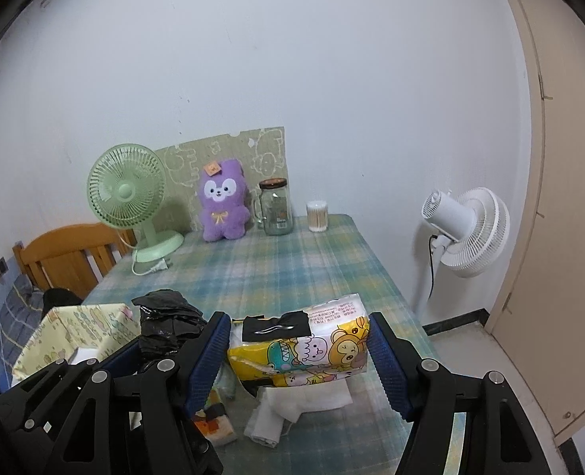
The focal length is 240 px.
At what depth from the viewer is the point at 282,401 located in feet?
0.64

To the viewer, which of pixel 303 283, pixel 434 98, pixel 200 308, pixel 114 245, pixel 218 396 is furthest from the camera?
pixel 114 245

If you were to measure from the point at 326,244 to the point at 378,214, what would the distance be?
294 mm

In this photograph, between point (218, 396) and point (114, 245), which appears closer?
point (218, 396)

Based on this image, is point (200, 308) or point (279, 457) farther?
point (200, 308)

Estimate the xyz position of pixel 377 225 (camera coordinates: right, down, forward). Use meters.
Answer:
(0.281, -0.043, 0.775)

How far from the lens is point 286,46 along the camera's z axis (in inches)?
21.02

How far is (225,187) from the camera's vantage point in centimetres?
62.4

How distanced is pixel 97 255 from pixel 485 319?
1899mm

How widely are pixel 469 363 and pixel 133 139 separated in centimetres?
166.3

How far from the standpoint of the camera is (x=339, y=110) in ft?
2.04

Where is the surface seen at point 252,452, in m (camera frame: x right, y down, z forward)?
(-0.042, 0.215, 0.172)

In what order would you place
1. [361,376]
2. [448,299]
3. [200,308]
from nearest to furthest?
[361,376], [200,308], [448,299]

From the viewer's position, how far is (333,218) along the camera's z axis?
2.351 ft

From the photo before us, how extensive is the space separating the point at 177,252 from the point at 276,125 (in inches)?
17.32

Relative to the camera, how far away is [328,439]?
0.596ft

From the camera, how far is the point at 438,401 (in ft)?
0.16

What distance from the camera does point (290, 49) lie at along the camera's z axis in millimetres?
537

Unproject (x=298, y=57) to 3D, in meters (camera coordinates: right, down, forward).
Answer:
(0.014, -0.508, 0.551)

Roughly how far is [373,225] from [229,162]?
0.49 metres

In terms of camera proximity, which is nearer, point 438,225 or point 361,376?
point 361,376

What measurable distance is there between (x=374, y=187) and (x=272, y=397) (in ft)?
2.19

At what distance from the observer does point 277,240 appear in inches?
24.13
